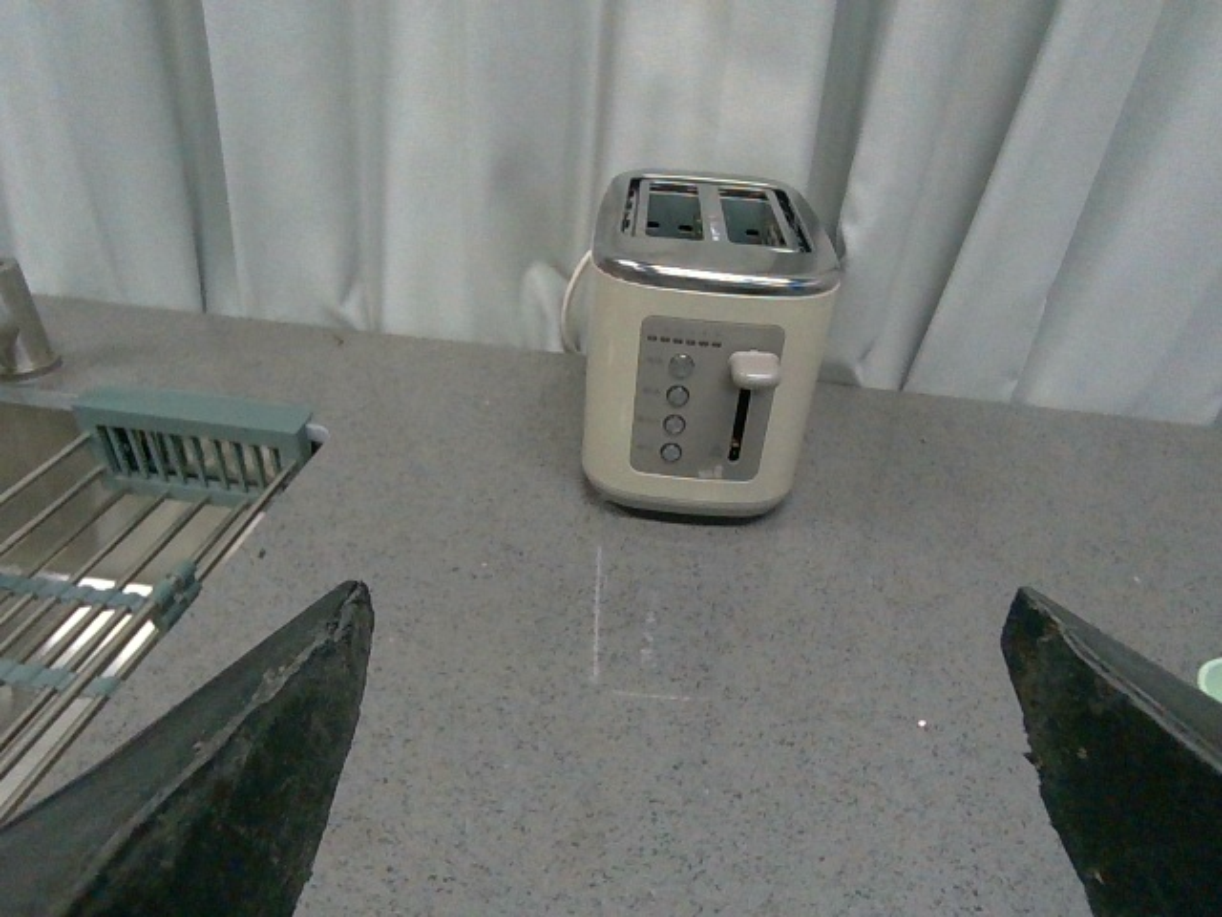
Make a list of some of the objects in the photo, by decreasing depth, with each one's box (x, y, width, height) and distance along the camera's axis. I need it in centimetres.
- white curtain: [0, 0, 1222, 422]; 60.4 cm
- metal dish rack: [0, 390, 311, 431]; 59.8 cm
- cream toaster: [582, 170, 258, 346]; 43.2 cm
- green and white object: [1197, 657, 25, 44]; 36.2 cm

